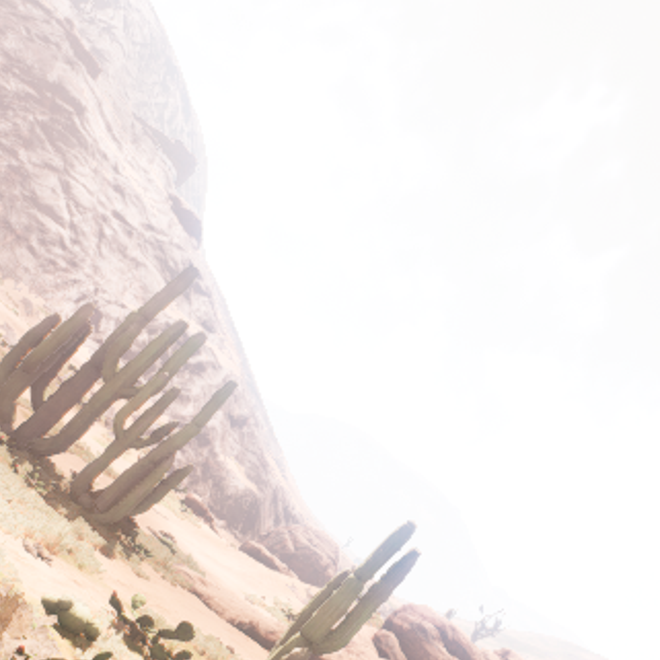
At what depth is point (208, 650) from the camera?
9.80 metres

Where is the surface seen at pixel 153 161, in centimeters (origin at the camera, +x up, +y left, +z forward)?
(1477, 1564, 6901)

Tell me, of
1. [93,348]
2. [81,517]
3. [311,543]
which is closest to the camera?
[81,517]

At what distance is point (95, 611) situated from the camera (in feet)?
25.7

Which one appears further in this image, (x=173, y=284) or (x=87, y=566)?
(x=173, y=284)

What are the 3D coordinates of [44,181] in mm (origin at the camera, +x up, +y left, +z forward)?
(8693, 17558, 48087)

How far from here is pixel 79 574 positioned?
8.87 metres

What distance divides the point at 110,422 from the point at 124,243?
84.1ft

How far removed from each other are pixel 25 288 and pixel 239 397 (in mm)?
18450

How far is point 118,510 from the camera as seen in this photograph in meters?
13.1

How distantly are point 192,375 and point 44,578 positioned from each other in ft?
136

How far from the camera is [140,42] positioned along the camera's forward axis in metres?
83.9

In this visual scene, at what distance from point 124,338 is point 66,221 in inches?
1366

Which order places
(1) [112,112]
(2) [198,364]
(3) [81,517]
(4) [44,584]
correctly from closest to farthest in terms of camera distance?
(4) [44,584], (3) [81,517], (2) [198,364], (1) [112,112]

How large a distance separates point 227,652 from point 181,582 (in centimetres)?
372

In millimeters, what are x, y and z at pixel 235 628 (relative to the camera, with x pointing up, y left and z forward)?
(-6485, 2037, 13848)

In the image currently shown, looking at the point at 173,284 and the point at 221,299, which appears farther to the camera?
the point at 221,299

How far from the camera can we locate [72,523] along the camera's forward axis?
1127 cm

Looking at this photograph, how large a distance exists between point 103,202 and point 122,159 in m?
10.1

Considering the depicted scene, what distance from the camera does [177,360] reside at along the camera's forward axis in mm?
15888

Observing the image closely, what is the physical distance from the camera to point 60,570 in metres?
8.47

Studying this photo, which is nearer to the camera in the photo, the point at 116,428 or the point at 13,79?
the point at 116,428

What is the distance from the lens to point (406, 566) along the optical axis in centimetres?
954
